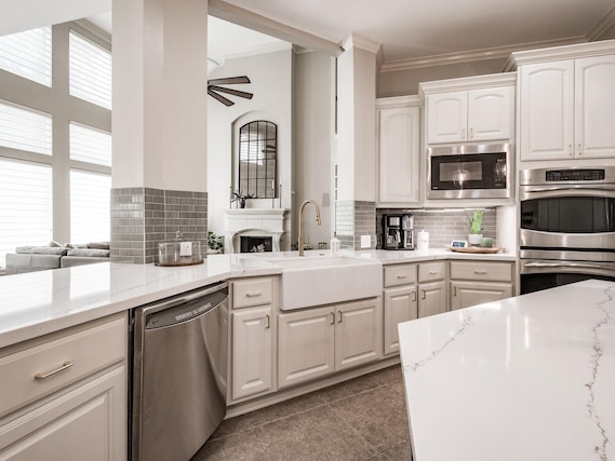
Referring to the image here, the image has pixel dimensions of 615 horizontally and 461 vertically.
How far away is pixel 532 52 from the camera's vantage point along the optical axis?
2.78 metres

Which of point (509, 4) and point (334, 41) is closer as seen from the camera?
point (509, 4)

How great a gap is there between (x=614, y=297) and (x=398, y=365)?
1.78 metres

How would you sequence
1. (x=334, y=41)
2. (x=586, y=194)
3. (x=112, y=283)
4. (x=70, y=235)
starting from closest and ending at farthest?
1. (x=112, y=283)
2. (x=586, y=194)
3. (x=334, y=41)
4. (x=70, y=235)

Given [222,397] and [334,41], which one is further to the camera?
[334,41]

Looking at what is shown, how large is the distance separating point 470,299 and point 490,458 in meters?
2.77

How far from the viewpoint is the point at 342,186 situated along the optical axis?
10.9 feet

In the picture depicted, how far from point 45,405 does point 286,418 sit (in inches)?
56.1

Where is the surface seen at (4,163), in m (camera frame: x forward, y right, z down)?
(4.65, -4.17, -0.92)

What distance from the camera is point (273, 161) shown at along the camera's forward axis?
606 centimetres

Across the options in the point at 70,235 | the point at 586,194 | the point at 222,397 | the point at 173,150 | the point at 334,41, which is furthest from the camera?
the point at 70,235

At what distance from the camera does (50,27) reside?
5.20 meters

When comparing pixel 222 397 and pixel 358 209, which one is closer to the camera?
pixel 222 397

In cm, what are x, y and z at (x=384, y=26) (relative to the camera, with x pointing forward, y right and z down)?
(303, 67, -179)

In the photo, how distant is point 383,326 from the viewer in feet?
8.52

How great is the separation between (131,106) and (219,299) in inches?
50.9

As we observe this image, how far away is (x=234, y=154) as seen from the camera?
641cm

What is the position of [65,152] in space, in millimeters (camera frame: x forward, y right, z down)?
(5471, -3909, -1257)

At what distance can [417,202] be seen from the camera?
10.9 feet

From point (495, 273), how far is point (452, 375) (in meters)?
2.56

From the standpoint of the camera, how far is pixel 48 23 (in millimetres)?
2725

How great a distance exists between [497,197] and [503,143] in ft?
1.51

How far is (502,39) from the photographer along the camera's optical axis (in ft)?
10.7
